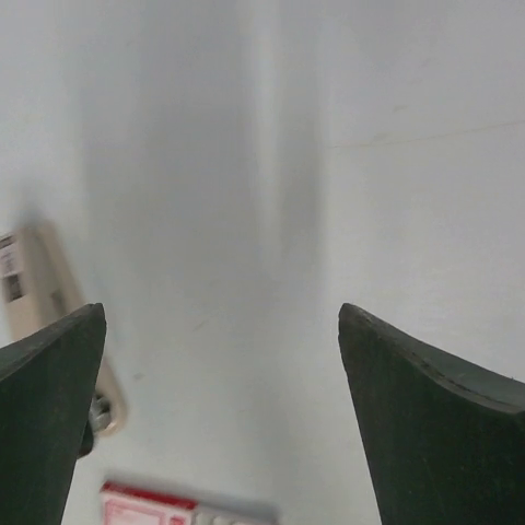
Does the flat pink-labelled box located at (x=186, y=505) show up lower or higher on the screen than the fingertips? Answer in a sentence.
In the picture, the flat pink-labelled box located at (x=186, y=505) appears lower than the fingertips.

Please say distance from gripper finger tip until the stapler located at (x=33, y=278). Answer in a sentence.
That's about 15.9 cm.

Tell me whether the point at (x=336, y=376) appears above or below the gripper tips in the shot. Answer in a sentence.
In the shot, the point at (x=336, y=376) is below the gripper tips.

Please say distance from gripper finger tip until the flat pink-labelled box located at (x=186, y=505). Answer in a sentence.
That's about 20.4 cm.

